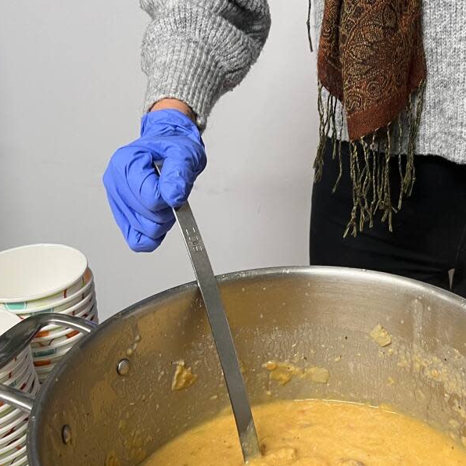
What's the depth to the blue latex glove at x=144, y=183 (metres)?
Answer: 0.748 m.
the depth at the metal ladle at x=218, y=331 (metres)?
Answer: 0.746 m.
